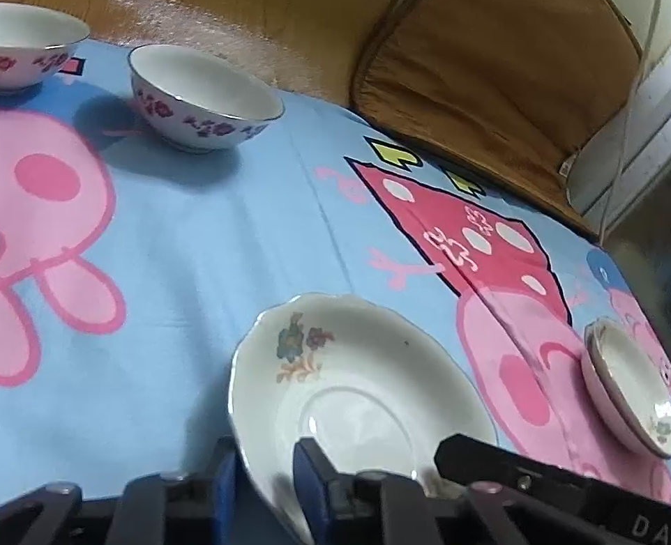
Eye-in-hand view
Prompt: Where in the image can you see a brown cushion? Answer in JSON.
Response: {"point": [491, 60]}

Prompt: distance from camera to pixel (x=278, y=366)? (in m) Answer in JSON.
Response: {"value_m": 0.180}

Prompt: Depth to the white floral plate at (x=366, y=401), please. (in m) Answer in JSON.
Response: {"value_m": 0.193}

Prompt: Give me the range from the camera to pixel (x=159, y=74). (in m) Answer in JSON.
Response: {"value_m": 0.274}

